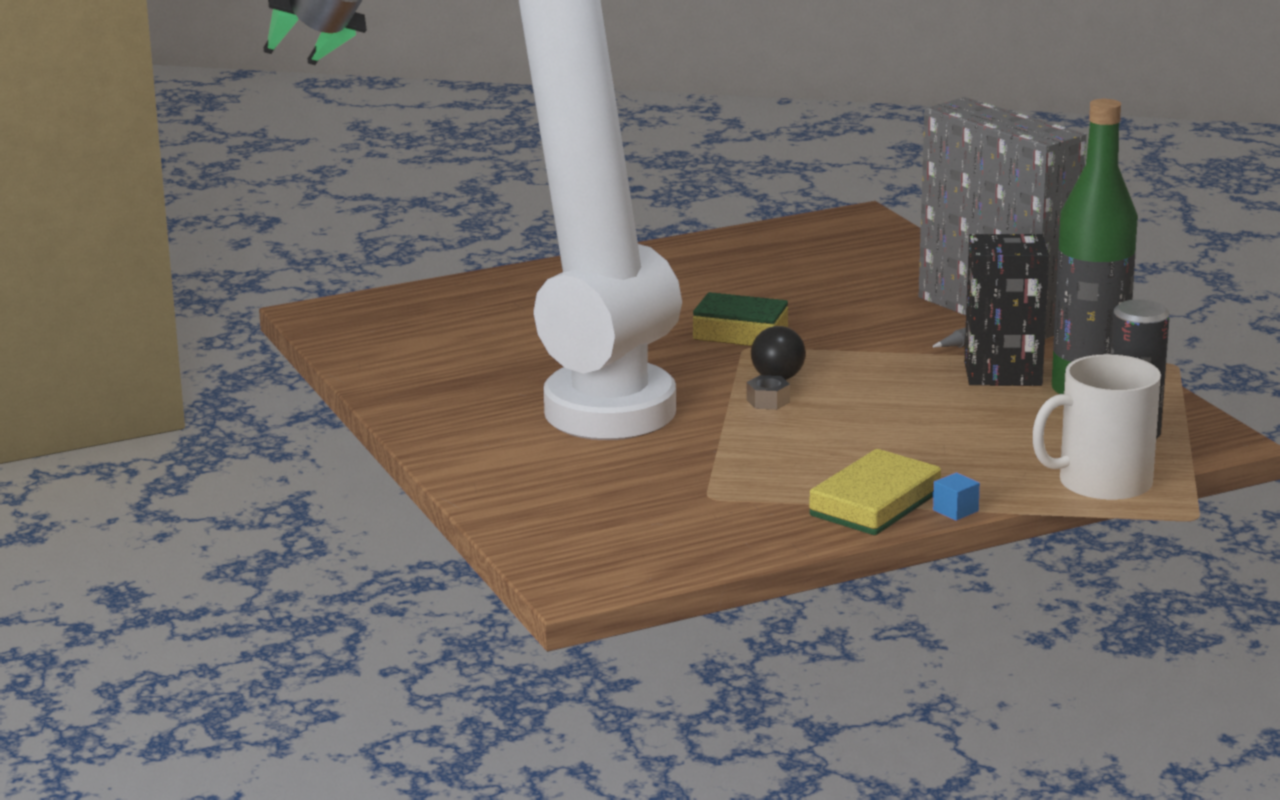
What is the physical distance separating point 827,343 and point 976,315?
201 mm

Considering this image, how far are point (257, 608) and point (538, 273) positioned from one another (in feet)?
3.649

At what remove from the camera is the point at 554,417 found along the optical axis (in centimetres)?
263.6

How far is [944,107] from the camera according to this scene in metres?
2.866

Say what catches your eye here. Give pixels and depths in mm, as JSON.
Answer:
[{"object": "sponge", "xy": [736, 317], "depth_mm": 2821}]

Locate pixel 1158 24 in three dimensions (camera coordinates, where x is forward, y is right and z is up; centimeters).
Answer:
(595.5, 115.8, 83.8)

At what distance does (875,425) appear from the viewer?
2640mm

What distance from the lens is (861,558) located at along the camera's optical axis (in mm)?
2397

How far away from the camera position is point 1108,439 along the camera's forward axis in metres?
2.456

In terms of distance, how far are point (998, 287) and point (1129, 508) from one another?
31.9 cm

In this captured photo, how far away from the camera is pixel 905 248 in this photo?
10.156 feet

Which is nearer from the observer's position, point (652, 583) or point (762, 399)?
point (652, 583)

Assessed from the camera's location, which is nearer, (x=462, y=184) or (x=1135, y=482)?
(x=1135, y=482)

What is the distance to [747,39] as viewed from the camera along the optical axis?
6.177 m

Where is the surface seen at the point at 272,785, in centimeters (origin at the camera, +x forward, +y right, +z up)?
(349.8, -48.2, -50.6)

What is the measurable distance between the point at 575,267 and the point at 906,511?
0.407m

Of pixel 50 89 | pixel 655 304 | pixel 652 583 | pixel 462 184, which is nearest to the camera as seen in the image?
pixel 652 583

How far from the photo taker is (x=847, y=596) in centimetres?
395.7
